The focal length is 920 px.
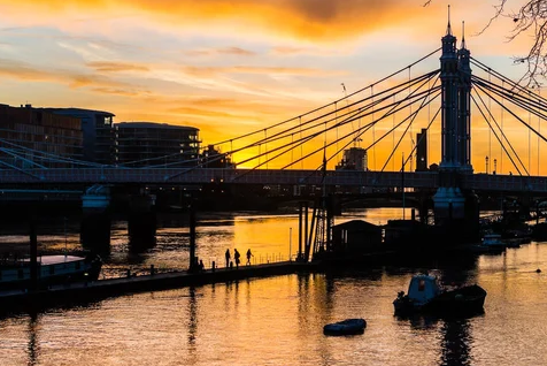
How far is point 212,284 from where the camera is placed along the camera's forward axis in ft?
245

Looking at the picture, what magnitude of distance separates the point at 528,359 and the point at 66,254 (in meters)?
41.9

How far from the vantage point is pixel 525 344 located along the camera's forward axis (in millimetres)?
51264

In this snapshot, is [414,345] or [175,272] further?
[175,272]

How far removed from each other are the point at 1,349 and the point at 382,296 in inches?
1233

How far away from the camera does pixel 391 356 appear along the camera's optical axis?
47.8m

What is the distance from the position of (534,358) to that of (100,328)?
24.6m

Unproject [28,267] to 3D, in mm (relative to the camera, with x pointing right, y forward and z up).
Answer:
(-18171, 68078, -6258)

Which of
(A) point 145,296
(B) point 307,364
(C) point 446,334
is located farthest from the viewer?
(A) point 145,296

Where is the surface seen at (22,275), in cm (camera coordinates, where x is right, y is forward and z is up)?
(-1829, 6695, -674)

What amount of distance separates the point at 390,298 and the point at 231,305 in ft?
41.6

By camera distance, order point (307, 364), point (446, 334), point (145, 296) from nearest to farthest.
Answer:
1. point (307, 364)
2. point (446, 334)
3. point (145, 296)

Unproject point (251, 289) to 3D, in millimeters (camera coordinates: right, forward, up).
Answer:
(-1778, 72901, -8439)

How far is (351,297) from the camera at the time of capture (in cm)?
6944

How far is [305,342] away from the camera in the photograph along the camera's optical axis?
168 feet

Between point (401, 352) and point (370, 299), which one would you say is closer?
point (401, 352)

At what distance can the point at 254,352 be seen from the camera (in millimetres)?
48396

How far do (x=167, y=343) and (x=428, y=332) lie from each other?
52.1ft

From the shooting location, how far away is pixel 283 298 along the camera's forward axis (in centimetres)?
6833

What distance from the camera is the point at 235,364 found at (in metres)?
45.7

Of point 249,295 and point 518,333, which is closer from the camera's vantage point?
point 518,333

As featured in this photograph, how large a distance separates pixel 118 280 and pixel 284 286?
14.1 m

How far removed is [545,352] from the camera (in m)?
49.2
